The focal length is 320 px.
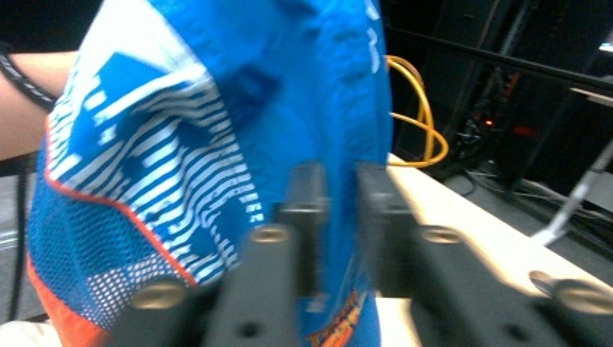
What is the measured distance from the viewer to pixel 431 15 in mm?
1485

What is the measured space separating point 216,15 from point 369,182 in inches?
2.95

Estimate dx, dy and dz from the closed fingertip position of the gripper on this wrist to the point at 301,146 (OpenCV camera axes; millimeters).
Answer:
(-11, -17, 7)

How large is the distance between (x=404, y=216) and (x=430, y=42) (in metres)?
1.426

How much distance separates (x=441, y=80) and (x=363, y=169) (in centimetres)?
157.2

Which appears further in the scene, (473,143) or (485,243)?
(473,143)

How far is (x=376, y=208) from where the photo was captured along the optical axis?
0.261 feet

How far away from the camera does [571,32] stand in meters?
1.459

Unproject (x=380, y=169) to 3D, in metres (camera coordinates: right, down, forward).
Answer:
(0.023, -0.001, 0.096)

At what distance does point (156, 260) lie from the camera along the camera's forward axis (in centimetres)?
10.2

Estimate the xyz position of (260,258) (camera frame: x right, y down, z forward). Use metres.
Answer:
(-0.009, 0.017, 0.064)

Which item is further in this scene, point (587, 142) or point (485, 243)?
point (587, 142)

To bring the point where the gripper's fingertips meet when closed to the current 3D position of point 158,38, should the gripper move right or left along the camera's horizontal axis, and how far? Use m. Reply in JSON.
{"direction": "left", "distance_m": 0.057}

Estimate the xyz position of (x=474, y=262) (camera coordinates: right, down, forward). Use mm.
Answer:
(34, 18, 62)

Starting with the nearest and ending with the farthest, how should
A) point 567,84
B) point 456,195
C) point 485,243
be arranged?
point 485,243
point 456,195
point 567,84

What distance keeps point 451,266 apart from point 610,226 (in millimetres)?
2273

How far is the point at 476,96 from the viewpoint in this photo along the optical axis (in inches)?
72.44

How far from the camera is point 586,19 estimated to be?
1379 millimetres

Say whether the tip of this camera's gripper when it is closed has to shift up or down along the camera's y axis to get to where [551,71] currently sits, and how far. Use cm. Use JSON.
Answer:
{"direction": "up", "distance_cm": 32.0}

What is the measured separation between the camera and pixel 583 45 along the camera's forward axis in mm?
1338

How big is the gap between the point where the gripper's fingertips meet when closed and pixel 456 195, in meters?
0.570

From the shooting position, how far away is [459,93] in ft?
4.738

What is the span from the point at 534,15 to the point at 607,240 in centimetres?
124.7

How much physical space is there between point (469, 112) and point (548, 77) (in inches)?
35.67

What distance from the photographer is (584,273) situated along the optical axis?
1.523ft

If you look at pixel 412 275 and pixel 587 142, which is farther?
pixel 587 142

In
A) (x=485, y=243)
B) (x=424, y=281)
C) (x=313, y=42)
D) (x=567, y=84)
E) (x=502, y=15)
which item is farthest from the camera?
(x=502, y=15)
